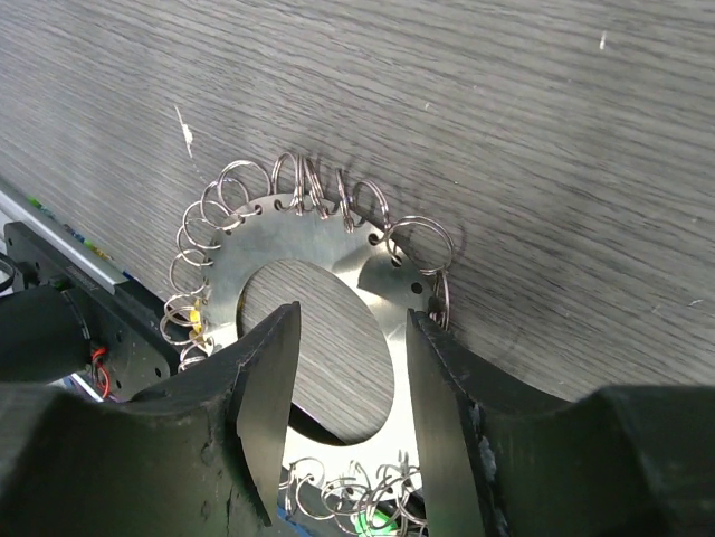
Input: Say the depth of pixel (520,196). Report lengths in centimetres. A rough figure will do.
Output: Looking through the camera, pixel (520,196) is about 13 cm away.
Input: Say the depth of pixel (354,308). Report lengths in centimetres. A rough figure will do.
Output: Looking through the camera, pixel (354,308) is about 17 cm away.
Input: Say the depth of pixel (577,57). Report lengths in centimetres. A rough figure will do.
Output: Looking through the camera, pixel (577,57) is about 11 cm away.
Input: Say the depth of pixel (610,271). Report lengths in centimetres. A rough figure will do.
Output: Looking through the camera, pixel (610,271) is about 12 cm away.
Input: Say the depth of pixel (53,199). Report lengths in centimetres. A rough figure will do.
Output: Looking through the camera, pixel (53,199) is about 29 cm away.
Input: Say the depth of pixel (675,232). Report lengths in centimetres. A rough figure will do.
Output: Looking through the camera, pixel (675,232) is about 11 cm away.
